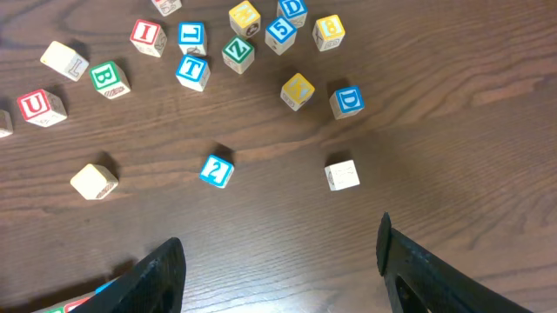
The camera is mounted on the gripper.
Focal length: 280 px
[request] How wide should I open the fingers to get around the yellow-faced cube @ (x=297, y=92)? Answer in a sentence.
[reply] It measures about 0.038m.
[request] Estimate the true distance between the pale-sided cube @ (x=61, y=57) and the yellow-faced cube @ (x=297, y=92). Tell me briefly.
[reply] 0.284m or so.
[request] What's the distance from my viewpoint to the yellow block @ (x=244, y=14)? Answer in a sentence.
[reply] That's 0.357m.
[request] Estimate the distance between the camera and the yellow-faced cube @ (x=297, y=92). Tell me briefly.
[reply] 0.346m or so.
